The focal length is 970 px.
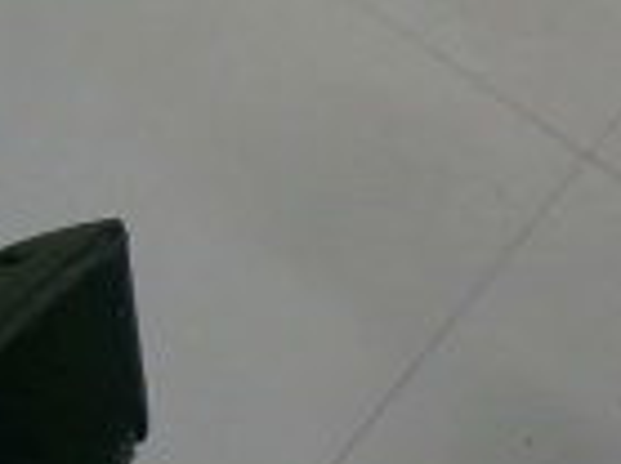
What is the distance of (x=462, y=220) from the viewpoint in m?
0.190

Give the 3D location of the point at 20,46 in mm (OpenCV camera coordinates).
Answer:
(-62, -41, 230)

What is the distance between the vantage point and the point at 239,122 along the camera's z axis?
0.690ft

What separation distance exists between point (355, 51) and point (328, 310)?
0.057 m

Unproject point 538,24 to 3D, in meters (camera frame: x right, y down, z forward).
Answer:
(0.048, -0.044, 0.200)

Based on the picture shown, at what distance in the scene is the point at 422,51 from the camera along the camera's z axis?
0.205 metres

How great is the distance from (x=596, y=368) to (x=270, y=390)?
0.061 m

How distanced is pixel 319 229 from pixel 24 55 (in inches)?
3.18

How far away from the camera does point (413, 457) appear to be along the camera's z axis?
0.583ft

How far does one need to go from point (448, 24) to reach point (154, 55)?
0.065 m

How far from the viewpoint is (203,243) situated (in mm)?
203

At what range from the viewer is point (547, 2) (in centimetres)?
20.1

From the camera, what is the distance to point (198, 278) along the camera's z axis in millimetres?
201

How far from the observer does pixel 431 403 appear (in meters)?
0.180

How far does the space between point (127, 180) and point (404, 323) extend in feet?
0.219

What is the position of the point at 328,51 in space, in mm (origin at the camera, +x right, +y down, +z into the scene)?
(5, -39, 211)

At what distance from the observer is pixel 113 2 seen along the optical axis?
22.8 centimetres
